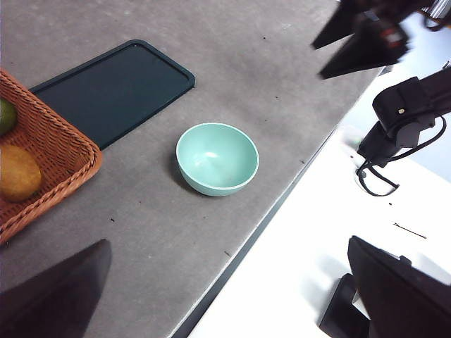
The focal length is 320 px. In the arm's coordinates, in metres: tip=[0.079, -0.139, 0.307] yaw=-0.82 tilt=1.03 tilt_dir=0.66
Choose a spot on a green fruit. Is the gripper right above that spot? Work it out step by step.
Green fruit: pixel (6, 117)
Where the gripper would land: below the picture
Offset right in the picture ≈ -0.267 m
Offset up in the picture ≈ 0.265 m
Picture right, in the arm's axes = (cos(yaw), sin(yaw)) = (cos(-0.82), sin(-0.82)) = (0.682, -0.731)
Picture up, in the arm's axes = (-sin(yaw), cos(yaw)) = (0.731, 0.682)
Move = offset right · picture right + offset up · picture up = -0.267 · (0.682, -0.731) + 0.265 · (0.731, 0.682) = (0.012, 0.376) m
Target = tip + move = (0.079, -0.139) + (0.012, 0.376) = (0.091, 0.237) m
Distance to move = √(0.012² + 0.376²) = 0.376 m
Lined up (within 0.02 m)? 0.376 ≥ 0.02, so no
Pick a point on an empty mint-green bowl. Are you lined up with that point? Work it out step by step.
Empty mint-green bowl: pixel (216, 158)
Where the gripper would land: below the picture
Offset right in the picture ≈ 0.020 m
Offset up in the picture ≈ 0.282 m
Picture right, in the arm's axes = (cos(yaw), sin(yaw)) = (cos(-0.82), sin(-0.82)) = (0.682, -0.731)
Picture up, in the arm's axes = (-sin(yaw), cos(yaw)) = (0.731, 0.682)
Move = offset right · picture right + offset up · picture up = 0.020 · (0.682, -0.731) + 0.282 · (0.731, 0.682) = (0.220, 0.178) m
Target = tip + move = (0.079, -0.139) + (0.220, 0.178) = (0.299, 0.039) m
Distance to move = √(0.220² + 0.178²) = 0.283 m
Lined up (within 0.02 m)? 0.283 ≥ 0.02, so no
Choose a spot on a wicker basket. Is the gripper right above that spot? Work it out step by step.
Wicker basket: pixel (56, 141)
Where the gripper would land: below the picture
Offset right in the picture ≈ -0.201 m
Offset up in the picture ≈ 0.244 m
Picture right, in the arm's axes = (cos(yaw), sin(yaw)) = (cos(-0.82), sin(-0.82)) = (0.682, -0.731)
Picture up, in the arm's axes = (-sin(yaw), cos(yaw)) = (0.731, 0.682)
Move = offset right · picture right + offset up · picture up = -0.201 · (0.682, -0.731) + 0.244 · (0.731, 0.682) = (0.041, 0.313) m
Target = tip + move = (0.079, -0.139) + (0.041, 0.313) = (0.120, 0.174) m
Distance to move = √(0.041² + 0.313²) = 0.316 m
Lined up (within 0.02 m)? 0.316 ≥ 0.02, so no
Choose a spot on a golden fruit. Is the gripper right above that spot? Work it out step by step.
Golden fruit: pixel (17, 172)
Where the gripper would land: below the picture
Offset right in the picture ≈ -0.219 m
Offset up in the picture ≈ 0.177 m
Picture right, in the arm's axes = (cos(yaw), sin(yaw)) = (cos(-0.82), sin(-0.82)) = (0.682, -0.731)
Picture up, in the arm's axes = (-sin(yaw), cos(yaw)) = (0.731, 0.682)
Move = offset right · picture right + offset up · picture up = -0.219 · (0.682, -0.731) + 0.177 · (0.731, 0.682) = (-0.020, 0.281) m
Target = tip + move = (0.079, -0.139) + (-0.020, 0.281) = (0.059, 0.142) m
Distance to move = √((-0.020)² + 0.281²) = 0.282 m
Lined up (within 0.02 m)? 0.282 ≥ 0.02, so no
